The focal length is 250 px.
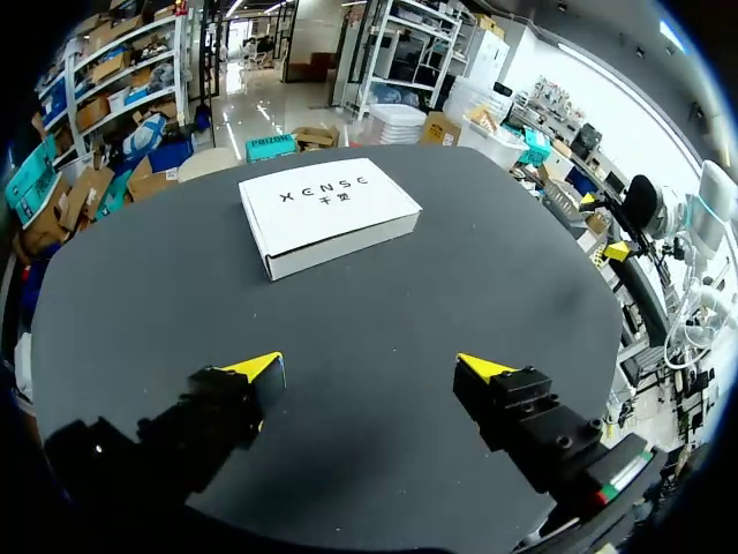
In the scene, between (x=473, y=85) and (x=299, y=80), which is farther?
(x=299, y=80)

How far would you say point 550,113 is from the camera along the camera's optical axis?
9.567ft

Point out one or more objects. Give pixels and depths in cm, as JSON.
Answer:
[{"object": "box", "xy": [328, 214], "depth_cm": 25.7}]

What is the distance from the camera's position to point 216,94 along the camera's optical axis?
4.693 feet

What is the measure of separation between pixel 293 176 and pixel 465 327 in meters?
0.278

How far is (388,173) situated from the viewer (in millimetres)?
413

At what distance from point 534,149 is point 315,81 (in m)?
4.462

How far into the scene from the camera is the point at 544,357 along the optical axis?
24.6 cm

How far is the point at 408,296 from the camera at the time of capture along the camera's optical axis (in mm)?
264

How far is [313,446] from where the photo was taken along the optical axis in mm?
156

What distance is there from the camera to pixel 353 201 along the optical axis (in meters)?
0.276

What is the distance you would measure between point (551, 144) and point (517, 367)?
14.558 ft

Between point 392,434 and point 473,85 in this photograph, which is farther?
point 473,85

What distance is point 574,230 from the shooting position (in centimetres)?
88.8

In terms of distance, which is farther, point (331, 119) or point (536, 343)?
point (331, 119)

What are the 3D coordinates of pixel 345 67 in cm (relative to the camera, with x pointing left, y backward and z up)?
(31.9, -223.4, 254.7)

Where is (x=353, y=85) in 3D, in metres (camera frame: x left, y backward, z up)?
(0.219, -2.394, 2.322)

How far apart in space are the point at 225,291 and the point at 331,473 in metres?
0.200
